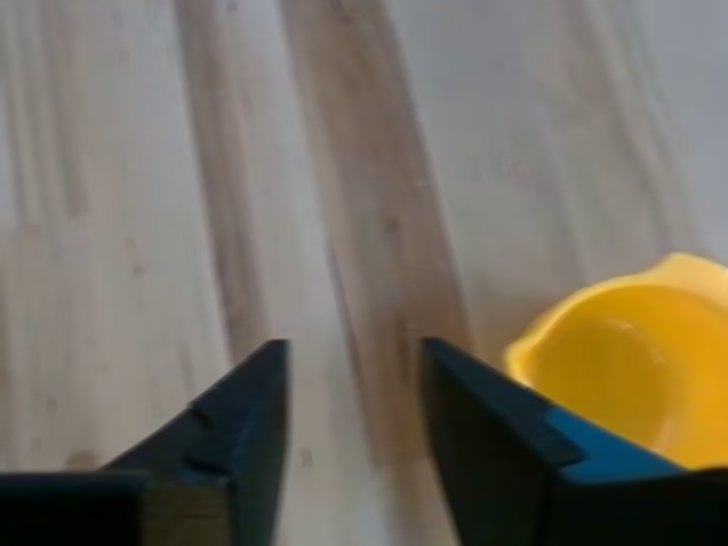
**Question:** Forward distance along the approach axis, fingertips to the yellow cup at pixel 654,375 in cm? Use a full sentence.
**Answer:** Depth-wise, along the approach, the yellow cup at pixel 654,375 lies in front of the fingers by 6.1 cm.

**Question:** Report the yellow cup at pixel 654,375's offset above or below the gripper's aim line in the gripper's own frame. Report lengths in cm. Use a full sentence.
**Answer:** In the gripper frame, the vertical correction needed to align with the yellow cup at pixel 654,375 is 4.2 cm down.

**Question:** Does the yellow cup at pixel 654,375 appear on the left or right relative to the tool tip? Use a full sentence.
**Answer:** Measured against the claw, the yellow cup at pixel 654,375 lies right.

